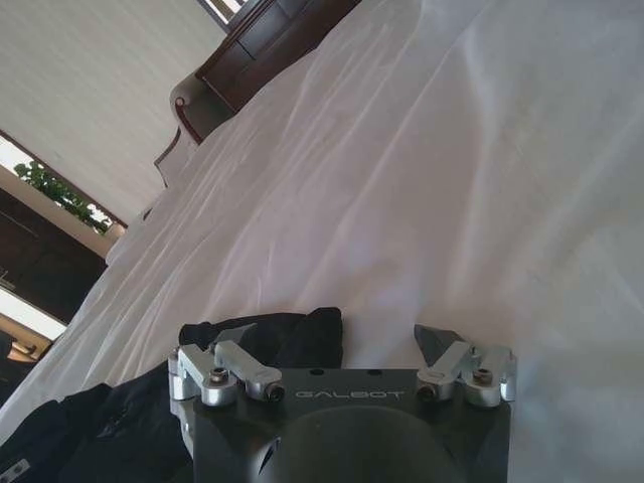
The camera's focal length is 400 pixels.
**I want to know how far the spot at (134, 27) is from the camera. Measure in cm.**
Close to 302 centimetres.

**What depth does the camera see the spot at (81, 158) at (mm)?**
Looks like 3800 millimetres.

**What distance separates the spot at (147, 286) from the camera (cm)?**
I'd say 56 centimetres.

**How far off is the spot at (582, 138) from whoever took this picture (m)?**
The spot at (582, 138) sits about 0.19 metres away.

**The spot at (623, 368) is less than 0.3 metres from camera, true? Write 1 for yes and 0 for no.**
1

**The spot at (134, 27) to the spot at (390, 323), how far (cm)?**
About 360 centimetres, straight-line.

